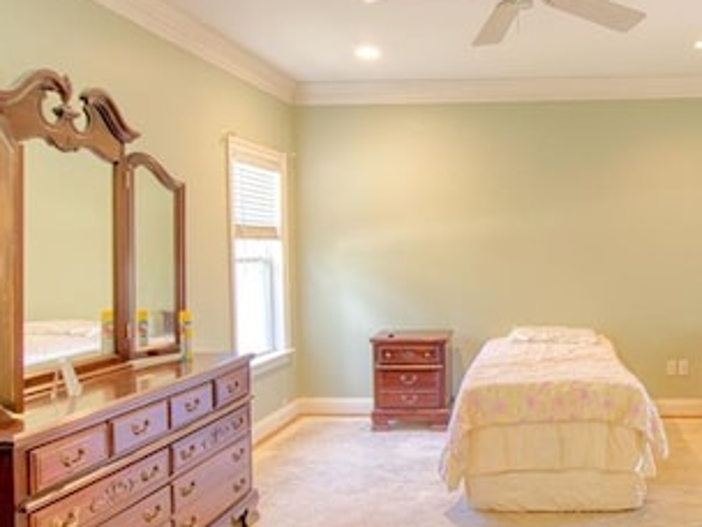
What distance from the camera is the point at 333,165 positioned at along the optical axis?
19.4 ft

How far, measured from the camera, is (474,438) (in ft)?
11.7

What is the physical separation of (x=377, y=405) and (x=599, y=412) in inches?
90.7

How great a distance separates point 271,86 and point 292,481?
112 inches

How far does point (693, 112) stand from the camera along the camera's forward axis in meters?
5.16

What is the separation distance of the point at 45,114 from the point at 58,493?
1.42 metres

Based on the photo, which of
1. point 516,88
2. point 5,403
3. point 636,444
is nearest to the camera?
point 5,403

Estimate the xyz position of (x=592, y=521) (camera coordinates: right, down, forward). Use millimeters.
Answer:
(1191, 1279, 3306)

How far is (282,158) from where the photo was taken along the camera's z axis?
570 centimetres

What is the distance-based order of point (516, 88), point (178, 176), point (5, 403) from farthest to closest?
1. point (516, 88)
2. point (178, 176)
3. point (5, 403)

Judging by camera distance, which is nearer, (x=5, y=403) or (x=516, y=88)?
(x=5, y=403)

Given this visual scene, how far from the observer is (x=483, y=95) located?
555cm

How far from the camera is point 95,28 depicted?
3633 mm

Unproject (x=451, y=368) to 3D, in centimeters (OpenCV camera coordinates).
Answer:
(82, 84, 562)

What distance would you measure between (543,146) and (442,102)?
2.88ft

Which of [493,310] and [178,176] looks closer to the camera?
[178,176]

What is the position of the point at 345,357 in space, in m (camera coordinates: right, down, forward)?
(-0.01, 0.77, 5.90)

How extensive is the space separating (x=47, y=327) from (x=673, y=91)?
4.50m

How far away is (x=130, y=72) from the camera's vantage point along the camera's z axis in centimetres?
389

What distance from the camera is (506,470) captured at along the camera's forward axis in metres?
3.51

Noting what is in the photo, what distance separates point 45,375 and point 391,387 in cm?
289

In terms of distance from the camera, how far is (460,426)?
3.55 m
